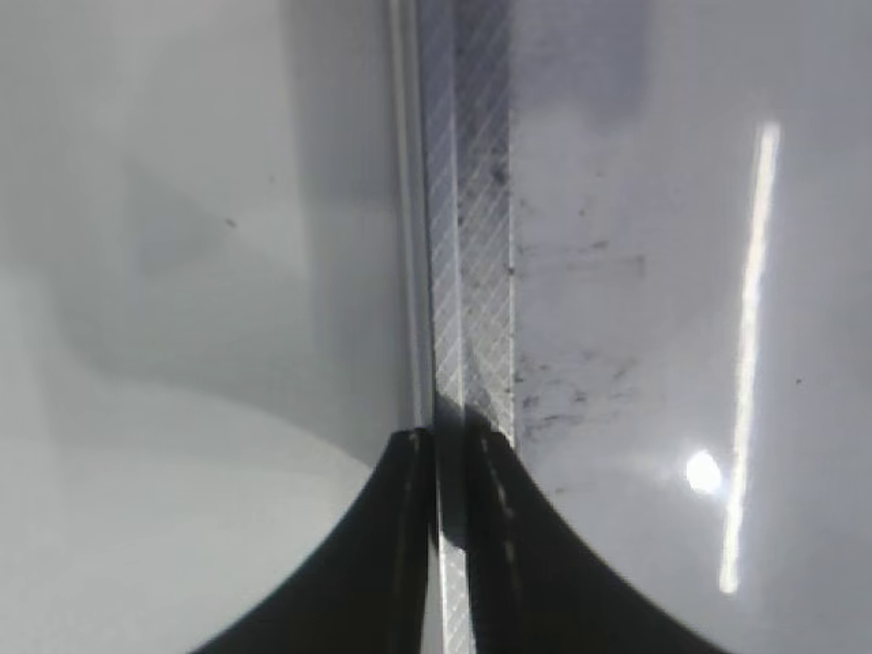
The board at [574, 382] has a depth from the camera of 0.12 m.
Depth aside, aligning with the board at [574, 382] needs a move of 0.02 m right and 0.02 m up.
